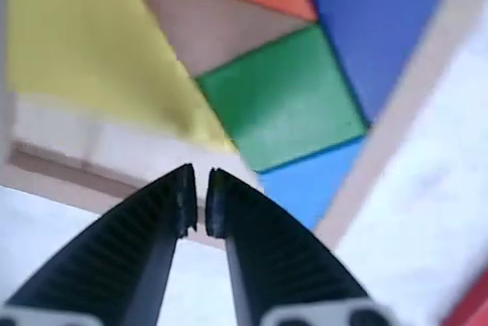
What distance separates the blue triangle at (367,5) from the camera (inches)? 4.7 inches
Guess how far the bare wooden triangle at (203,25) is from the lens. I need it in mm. 126 millimeters
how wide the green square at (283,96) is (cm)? 3.9 centimeters
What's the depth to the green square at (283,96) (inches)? 5.3 inches
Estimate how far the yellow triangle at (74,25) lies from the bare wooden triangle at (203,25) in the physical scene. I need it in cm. 3.8 centimeters
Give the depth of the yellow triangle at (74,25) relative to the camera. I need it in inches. 5.1 inches
